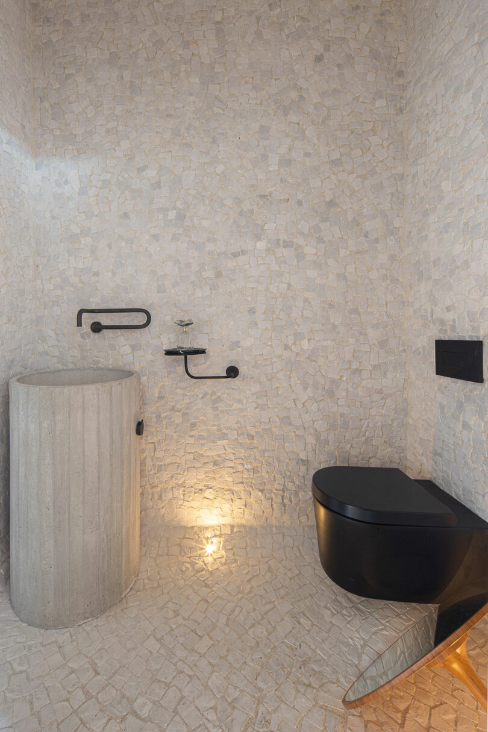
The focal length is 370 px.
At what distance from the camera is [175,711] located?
0.96m

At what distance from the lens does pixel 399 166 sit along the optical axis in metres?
1.65

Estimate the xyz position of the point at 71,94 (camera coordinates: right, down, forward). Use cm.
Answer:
(-79, -124, 167)

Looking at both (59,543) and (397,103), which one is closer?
(59,543)

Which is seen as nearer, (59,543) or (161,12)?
(59,543)

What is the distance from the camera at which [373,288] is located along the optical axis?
5.53 ft

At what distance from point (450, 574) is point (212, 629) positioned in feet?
2.63

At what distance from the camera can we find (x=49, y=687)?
103 centimetres

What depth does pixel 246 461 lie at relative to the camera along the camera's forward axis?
1734mm

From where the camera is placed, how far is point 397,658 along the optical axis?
0.96 meters

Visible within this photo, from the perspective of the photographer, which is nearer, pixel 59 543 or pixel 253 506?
pixel 59 543

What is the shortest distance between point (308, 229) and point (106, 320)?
3.37 ft

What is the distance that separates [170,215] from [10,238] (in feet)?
2.23

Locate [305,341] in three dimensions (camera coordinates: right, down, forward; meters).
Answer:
(0.29, -0.11, 1.70)

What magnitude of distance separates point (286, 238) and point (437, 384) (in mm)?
908

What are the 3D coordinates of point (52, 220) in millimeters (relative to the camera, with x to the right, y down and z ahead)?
(-891, -677, 1699)

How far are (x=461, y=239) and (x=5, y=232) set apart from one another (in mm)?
1793

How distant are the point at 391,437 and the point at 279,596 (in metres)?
0.84

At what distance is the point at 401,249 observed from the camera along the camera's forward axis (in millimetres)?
1678

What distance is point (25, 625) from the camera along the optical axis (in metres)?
1.25

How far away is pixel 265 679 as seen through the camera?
1.06 meters
